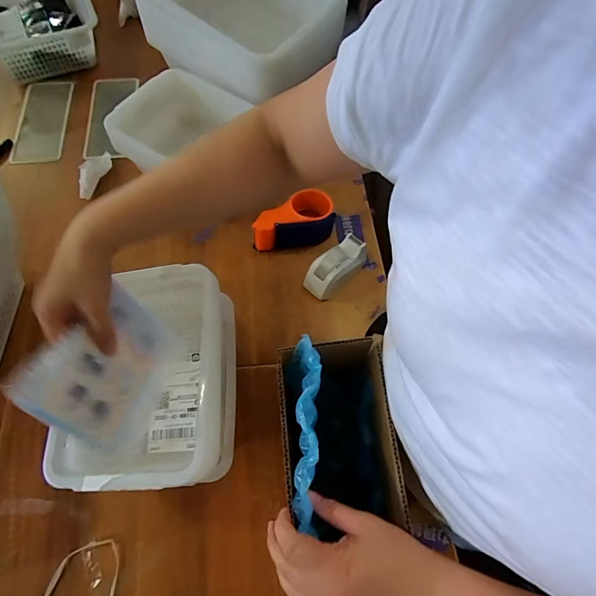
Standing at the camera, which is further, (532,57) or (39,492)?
(39,492)

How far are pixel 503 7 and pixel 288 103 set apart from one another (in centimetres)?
17.7

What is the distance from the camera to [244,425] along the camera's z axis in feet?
1.792

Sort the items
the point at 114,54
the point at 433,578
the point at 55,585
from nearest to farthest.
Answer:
the point at 433,578
the point at 55,585
the point at 114,54

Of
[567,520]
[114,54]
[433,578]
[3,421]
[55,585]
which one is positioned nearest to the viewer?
[567,520]

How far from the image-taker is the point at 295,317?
643mm

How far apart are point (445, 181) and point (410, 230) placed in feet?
0.129

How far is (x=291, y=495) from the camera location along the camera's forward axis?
34.0 centimetres

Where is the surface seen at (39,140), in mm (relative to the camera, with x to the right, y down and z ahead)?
(-562, -336, 786)

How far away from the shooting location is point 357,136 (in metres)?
0.291

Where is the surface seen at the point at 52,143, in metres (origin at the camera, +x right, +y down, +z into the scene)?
(-0.543, -0.335, 0.801)

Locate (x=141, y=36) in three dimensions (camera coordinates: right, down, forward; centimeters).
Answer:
(-40.6, -66.4, 97.0)

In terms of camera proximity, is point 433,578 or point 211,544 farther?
point 211,544

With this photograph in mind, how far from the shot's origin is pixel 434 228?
9.81 inches

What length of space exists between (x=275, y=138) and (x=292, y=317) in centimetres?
34.6

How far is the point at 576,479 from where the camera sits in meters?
0.172

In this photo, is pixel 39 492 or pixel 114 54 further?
pixel 114 54

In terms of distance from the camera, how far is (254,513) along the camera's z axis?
49.5 cm

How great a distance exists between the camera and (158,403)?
48.2 cm

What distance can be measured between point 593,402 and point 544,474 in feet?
0.137

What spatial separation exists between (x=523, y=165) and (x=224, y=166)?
241 mm

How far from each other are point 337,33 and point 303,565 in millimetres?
854

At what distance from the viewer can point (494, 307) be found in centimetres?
20.0
